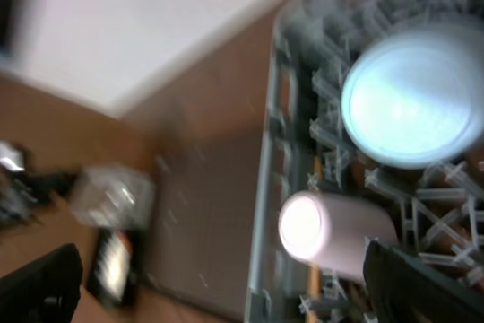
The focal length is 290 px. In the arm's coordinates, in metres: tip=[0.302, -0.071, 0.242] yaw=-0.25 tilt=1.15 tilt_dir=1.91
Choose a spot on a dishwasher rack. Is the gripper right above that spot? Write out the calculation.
Dishwasher rack: at (324, 30)
Spot straight below the gripper: (451, 284)
Offset right in the image ~ -0.037 m
Offset up in the image ~ 0.285 m
Image right, in the arm's axes = (cos(yaw), sin(yaw)) = (cos(-0.25), sin(-0.25)) = (0.969, -0.247)
Image up, in the arm's axes = (-sin(yaw), cos(yaw)) = (0.247, 0.969)
Move = offset right * image right + offset up * image up = -0.037 * (0.969, -0.247) + 0.285 * (0.247, 0.969) = (0.035, 0.285) m
Target = tip + move = (0.302, -0.071) + (0.035, 0.285) = (0.337, 0.214) m
Distance to move = sqrt(0.035**2 + 0.285**2) = 0.287 m
Lined up (within 0.02 m)? 0.287 >= 0.02, so no
